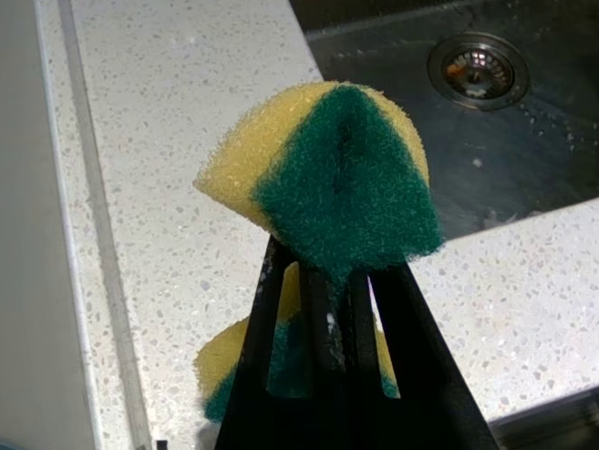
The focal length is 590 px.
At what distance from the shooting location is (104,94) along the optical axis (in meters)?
0.397

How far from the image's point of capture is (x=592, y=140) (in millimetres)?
665

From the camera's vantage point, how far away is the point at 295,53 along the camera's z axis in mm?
424

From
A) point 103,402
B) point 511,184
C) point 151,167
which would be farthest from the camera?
point 511,184

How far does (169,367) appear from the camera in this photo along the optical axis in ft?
0.990

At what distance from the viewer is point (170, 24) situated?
0.435 m

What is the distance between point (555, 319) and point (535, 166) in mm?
369

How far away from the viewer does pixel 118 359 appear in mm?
298

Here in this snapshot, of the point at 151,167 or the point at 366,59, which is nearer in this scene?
the point at 151,167

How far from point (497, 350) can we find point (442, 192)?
0.335m

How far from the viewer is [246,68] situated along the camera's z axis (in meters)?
0.414

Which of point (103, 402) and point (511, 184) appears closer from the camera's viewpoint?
point (103, 402)

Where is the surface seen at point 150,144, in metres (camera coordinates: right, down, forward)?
(-0.095, -0.051, 0.375)

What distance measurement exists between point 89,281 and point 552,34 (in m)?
0.657

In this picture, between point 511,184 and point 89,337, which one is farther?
point 511,184

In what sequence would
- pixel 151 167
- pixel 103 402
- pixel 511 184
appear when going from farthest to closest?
1. pixel 511 184
2. pixel 151 167
3. pixel 103 402

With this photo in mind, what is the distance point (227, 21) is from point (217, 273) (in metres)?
0.208

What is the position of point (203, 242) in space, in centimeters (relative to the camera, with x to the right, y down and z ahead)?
(-5.5, 1.0, 33.8)

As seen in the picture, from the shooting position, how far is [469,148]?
0.657 meters

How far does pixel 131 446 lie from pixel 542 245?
0.243 meters

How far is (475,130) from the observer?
0.670m

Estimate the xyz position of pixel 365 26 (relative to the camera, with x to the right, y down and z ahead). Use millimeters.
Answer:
(79, -241, 731)

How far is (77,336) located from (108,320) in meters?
0.017
